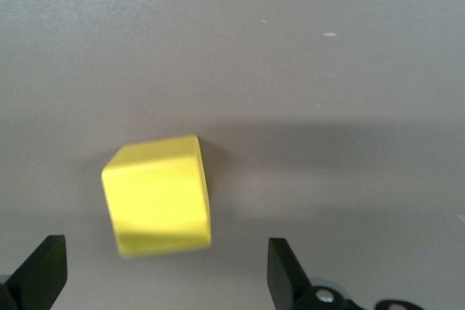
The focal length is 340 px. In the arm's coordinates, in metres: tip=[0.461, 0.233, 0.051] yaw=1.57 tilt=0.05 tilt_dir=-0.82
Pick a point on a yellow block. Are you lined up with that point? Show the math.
Yellow block: at (160, 196)
Spot straight below the gripper: (171, 240)
Error right in the picture ≈ -0.005 m
Error up in the picture ≈ 0.023 m
Picture right, in the arm's axes = (cos(yaw), sin(yaw)) = (cos(1.57), sin(1.57)) = (0.001, 1.000)
Picture up, in the arm's axes = (-sin(yaw), cos(yaw)) = (-1.000, 0.001)
Move = error right * picture right + error up * picture up = -0.005 * (0.001, 1.000) + 0.023 * (-1.000, 0.001) = (-0.023, -0.005) m
Goal = tip + move = (0.461, 0.233) + (-0.023, -0.005) = (0.438, 0.228) m
Length of the move = sqrt((-0.023)^2 + (-0.005)^2) = 0.024 m
Lined up (within 0.02 m)? 0.024 >= 0.02, so no
